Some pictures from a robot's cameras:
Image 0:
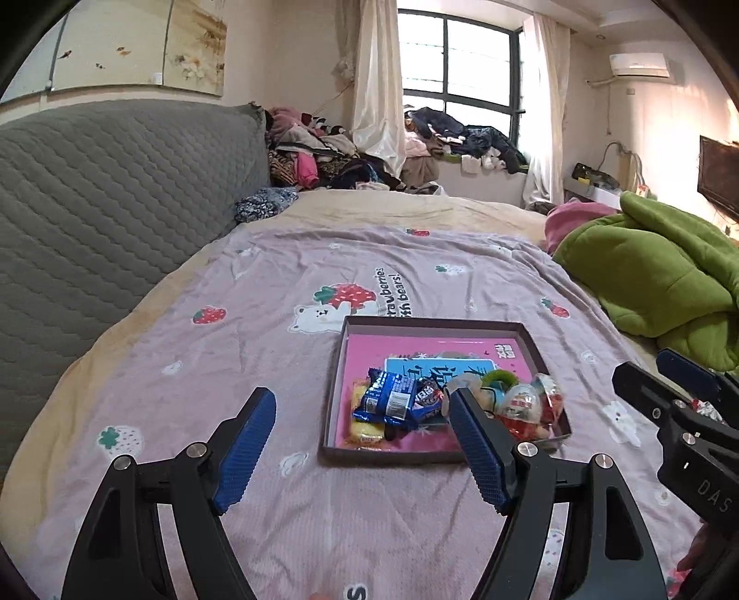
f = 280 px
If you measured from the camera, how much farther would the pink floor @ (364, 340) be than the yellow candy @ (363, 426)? Approx. 148 mm.
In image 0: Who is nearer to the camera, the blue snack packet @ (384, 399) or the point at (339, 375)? The blue snack packet @ (384, 399).
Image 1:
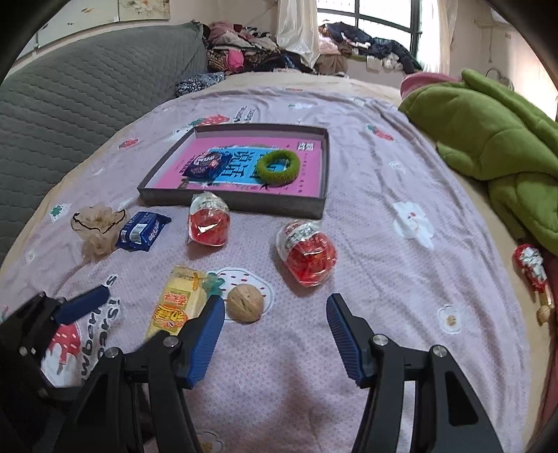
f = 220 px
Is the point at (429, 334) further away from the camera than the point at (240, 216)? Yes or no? No.
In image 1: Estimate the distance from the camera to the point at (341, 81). Approx. 974 mm.
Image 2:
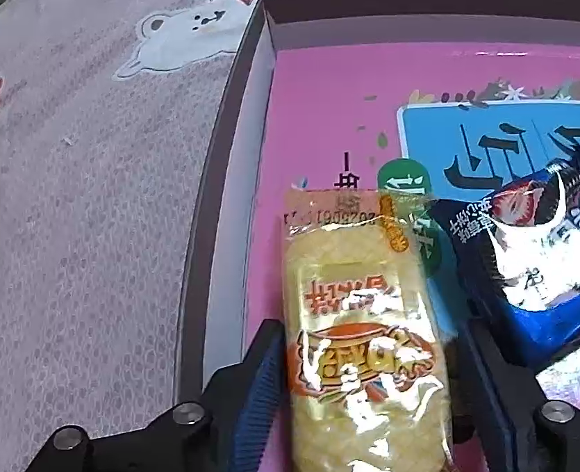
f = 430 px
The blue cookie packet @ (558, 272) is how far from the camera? Approx. 99 mm.
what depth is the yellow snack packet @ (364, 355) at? Approx. 98 mm.
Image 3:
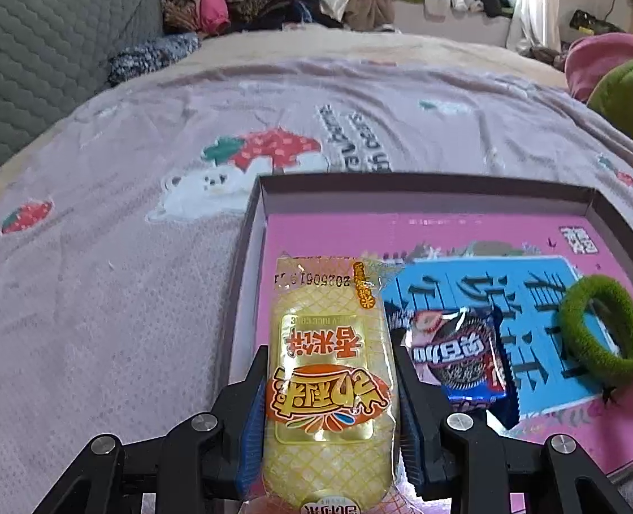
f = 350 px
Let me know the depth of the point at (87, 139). Approx. 389 mm.
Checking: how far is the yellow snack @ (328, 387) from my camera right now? Approx. 94 mm.
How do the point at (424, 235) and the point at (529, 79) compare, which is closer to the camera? The point at (424, 235).
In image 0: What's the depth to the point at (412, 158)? Approx. 2220 mm.
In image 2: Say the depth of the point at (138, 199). Approx. 174 mm.
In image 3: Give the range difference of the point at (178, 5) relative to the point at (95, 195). Approx. 836 mm.
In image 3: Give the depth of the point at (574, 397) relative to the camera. Approx. 142 mm.
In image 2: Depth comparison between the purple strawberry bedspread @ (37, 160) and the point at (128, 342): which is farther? The purple strawberry bedspread @ (37, 160).
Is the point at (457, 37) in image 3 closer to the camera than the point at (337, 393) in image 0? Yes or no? No.
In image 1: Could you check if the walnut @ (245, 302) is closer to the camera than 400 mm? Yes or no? Yes.
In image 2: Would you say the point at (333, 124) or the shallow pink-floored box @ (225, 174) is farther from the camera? The point at (333, 124).
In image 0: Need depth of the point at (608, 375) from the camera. Approx. 357 mm.
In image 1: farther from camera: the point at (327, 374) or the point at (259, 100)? The point at (259, 100).
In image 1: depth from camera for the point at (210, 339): Approx. 93 mm.
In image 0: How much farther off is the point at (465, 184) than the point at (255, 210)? Approx. 1376 mm.
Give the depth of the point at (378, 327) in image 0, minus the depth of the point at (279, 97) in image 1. -162 mm.
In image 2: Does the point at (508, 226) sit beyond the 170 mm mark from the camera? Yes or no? No.
